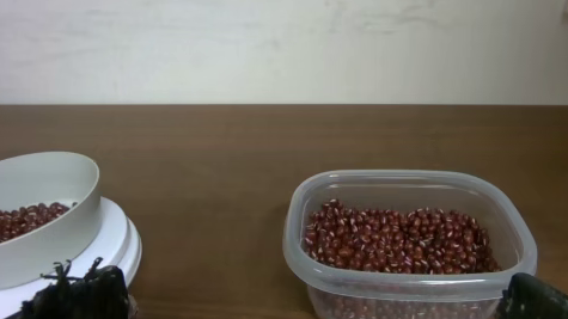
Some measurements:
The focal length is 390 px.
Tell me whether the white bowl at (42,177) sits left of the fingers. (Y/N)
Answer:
Y
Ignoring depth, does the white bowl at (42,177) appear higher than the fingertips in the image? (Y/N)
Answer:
Y
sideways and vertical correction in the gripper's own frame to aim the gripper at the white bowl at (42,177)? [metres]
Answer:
left 0.237 m, down 0.088 m
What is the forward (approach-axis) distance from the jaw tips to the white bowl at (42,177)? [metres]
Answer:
0.214 m
